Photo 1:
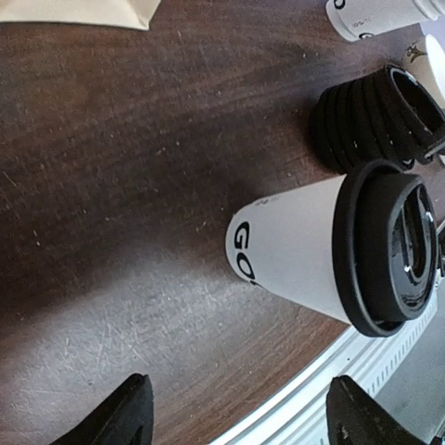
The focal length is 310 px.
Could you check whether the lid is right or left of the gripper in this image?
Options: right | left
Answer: right
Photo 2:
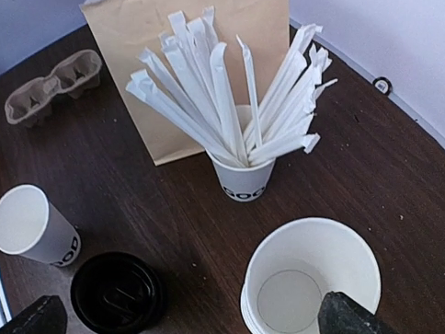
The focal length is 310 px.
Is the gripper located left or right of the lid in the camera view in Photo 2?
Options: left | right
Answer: right
